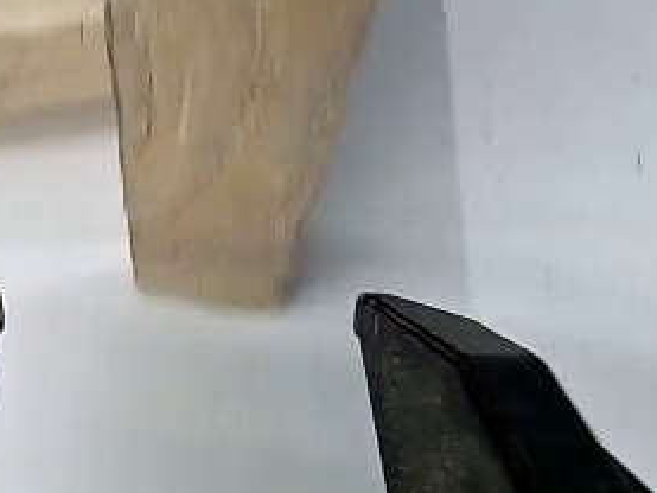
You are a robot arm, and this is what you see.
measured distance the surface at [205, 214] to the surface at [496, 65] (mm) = 81
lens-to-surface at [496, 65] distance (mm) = 156
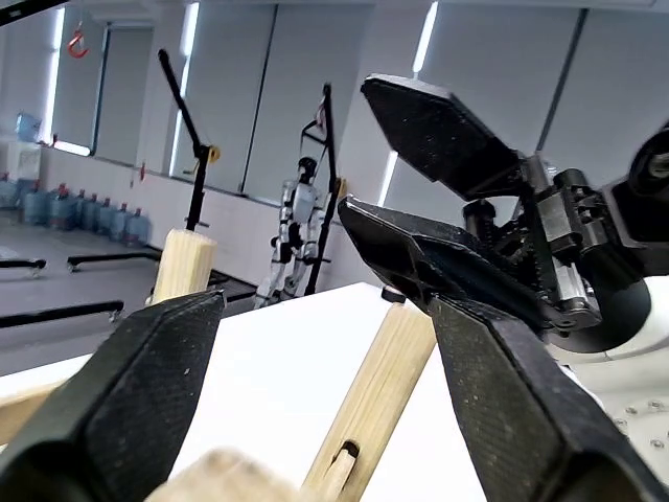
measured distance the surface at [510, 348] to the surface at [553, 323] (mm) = 64
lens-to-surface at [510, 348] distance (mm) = 61
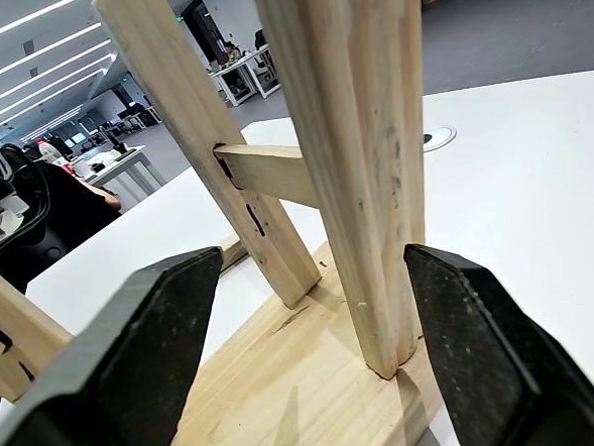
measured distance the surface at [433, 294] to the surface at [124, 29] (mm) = 162
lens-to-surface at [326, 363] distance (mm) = 179
